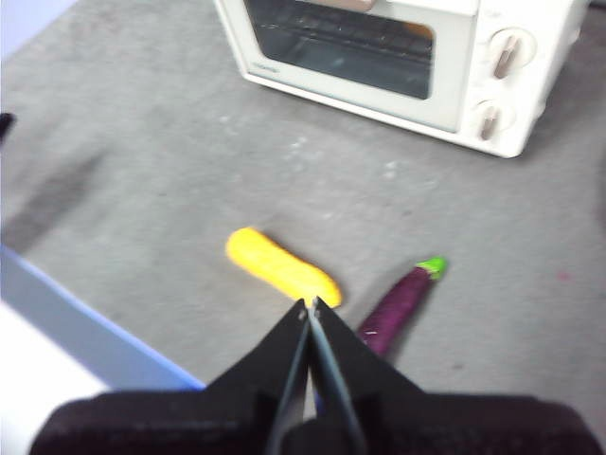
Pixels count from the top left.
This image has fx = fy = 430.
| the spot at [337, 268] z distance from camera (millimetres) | 441 |
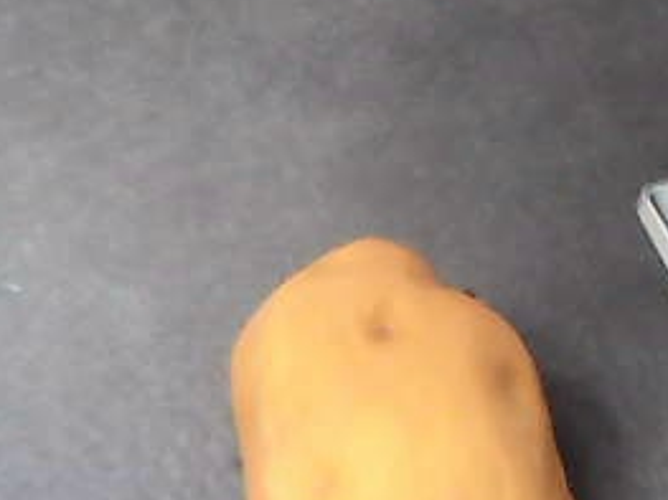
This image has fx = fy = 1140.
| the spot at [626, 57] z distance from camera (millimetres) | 325 |
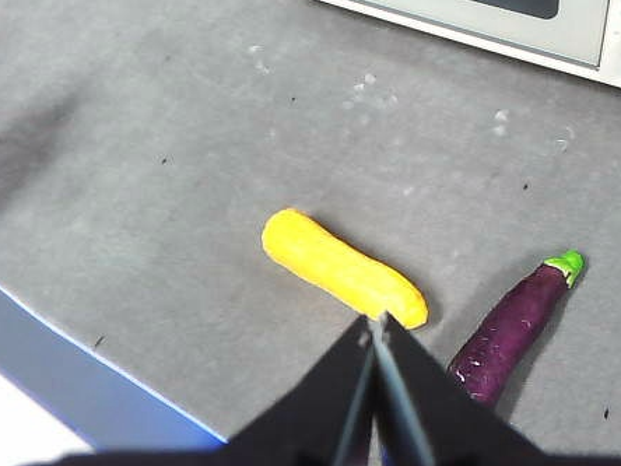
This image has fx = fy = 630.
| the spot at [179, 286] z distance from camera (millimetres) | 481 |
